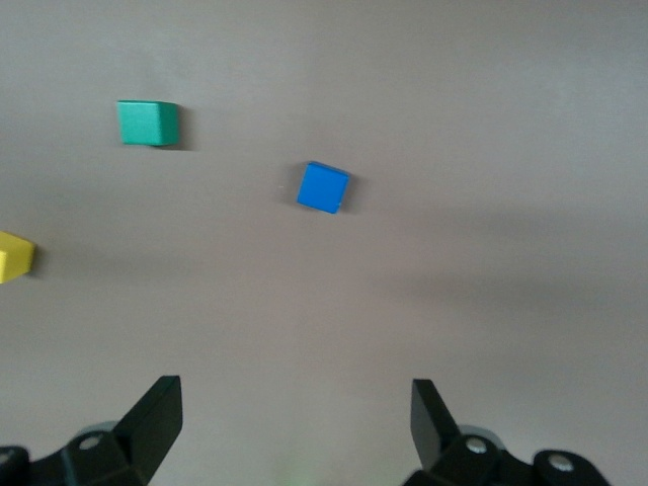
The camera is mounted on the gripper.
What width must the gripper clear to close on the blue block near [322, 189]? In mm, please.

Approximately 51 mm.

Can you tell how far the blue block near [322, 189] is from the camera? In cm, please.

About 46.9 cm.

